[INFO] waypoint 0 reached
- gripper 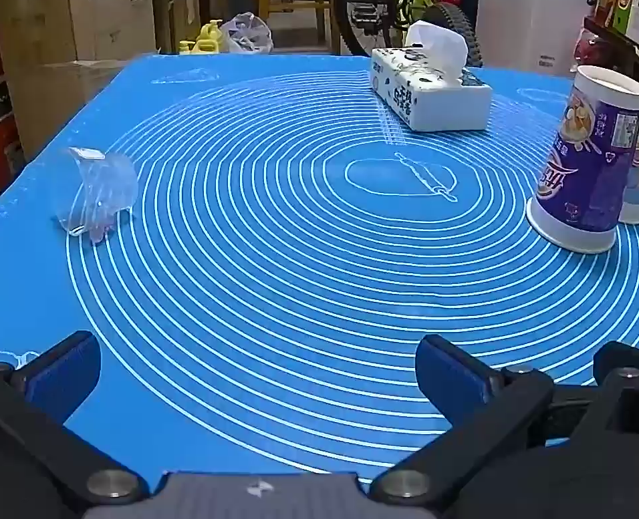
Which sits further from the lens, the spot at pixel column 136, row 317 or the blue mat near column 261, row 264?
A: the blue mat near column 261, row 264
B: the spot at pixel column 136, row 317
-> A
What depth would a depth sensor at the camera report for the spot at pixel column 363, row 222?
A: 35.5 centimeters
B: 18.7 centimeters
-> A
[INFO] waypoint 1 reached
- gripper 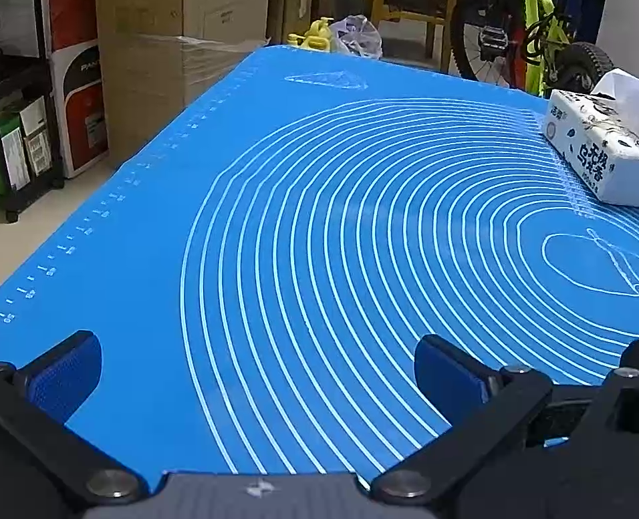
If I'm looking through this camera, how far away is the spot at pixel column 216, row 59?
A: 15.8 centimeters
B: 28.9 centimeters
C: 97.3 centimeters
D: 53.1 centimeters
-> C
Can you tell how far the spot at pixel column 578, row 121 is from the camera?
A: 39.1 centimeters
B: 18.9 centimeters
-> A
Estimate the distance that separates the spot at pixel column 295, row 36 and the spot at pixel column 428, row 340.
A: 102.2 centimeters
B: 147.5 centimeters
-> B
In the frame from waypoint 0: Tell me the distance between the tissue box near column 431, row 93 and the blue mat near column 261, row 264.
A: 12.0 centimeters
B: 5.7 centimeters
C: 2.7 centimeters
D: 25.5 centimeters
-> D
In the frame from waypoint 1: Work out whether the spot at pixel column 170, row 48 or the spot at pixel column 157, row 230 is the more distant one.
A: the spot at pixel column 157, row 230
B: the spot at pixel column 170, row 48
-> B
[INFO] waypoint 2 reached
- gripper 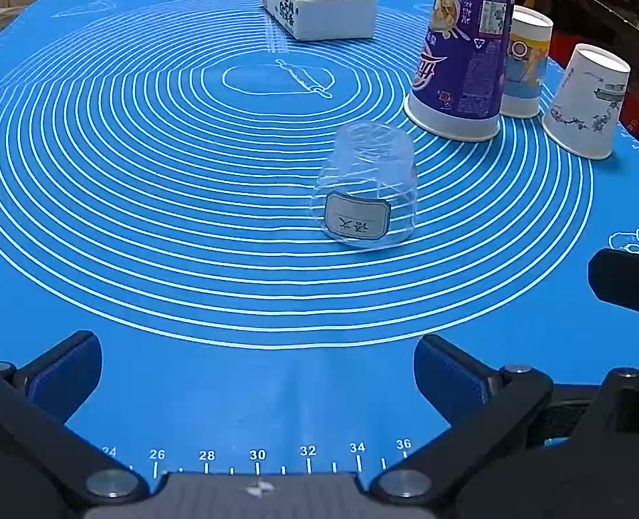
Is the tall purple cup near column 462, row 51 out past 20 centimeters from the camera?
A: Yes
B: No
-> A
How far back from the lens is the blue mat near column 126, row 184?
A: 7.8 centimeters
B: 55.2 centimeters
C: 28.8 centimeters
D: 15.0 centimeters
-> C
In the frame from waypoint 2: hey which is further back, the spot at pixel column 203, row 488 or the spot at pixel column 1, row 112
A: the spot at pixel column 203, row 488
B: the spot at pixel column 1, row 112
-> B
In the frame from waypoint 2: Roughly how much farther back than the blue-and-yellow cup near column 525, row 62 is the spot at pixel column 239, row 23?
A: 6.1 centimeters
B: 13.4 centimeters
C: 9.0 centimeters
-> B
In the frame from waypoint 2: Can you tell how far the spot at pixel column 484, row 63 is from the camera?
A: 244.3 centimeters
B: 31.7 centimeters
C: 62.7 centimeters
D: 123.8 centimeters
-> B
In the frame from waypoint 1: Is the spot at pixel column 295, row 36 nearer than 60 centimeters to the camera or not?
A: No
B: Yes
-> A
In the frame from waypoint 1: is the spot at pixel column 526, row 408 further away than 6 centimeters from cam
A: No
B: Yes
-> B
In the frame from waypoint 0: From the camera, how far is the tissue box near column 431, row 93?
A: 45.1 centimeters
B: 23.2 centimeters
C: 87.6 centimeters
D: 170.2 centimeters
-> A
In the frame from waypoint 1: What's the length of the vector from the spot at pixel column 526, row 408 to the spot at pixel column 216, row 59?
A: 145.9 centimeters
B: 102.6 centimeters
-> B
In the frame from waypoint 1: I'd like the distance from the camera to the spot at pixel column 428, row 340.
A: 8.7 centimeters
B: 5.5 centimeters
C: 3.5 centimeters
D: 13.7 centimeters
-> D
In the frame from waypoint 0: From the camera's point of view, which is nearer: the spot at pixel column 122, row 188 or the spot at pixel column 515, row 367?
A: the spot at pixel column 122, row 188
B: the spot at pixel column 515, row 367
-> B
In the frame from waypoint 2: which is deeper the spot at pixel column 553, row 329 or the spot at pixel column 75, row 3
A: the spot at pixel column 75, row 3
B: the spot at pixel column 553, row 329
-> A
